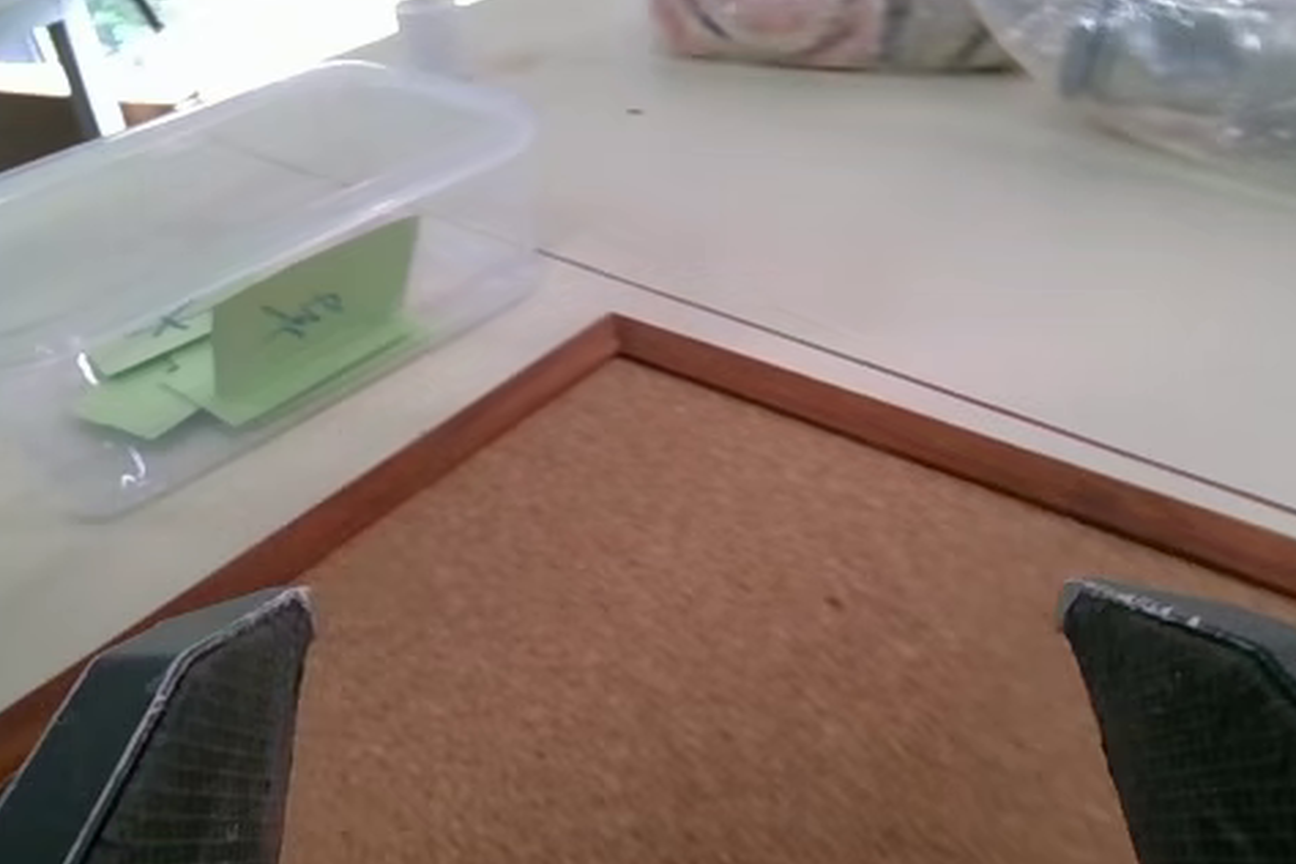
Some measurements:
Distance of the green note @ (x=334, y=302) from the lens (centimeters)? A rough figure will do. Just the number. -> 34
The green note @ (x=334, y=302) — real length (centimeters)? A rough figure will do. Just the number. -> 7
